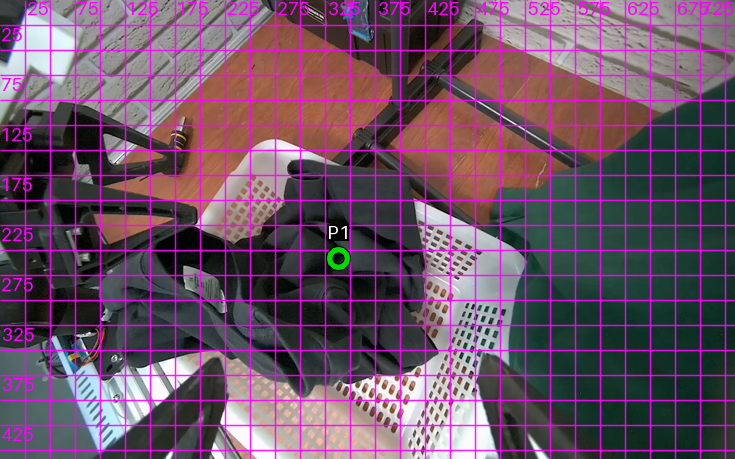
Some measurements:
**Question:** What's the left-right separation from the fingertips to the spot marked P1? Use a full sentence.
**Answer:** The side-to-side move that centers the gripper on the spot marked P1 is 20 millimeters to the left.

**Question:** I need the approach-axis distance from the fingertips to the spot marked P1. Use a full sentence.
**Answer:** The axial distance from the jaws to the spot marked P1 is 188 millimeters.

